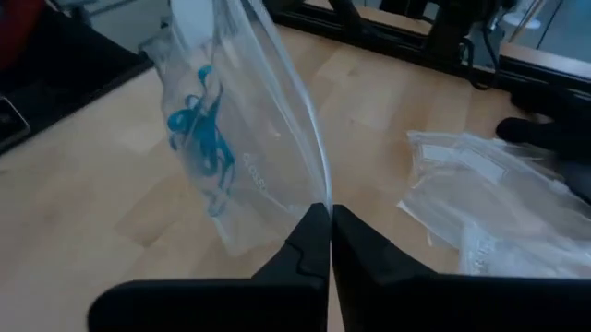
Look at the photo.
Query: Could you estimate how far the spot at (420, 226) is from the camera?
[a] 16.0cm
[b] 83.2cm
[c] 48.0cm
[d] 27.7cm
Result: [d]
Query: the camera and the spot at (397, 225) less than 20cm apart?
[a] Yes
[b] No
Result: [b]
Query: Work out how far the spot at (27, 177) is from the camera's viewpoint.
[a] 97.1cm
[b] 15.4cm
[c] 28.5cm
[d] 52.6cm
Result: [c]
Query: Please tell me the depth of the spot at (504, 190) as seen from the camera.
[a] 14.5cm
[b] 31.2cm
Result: [b]
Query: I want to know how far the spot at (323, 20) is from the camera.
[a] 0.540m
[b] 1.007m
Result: [a]
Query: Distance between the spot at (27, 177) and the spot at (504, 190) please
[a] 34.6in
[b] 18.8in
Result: [b]
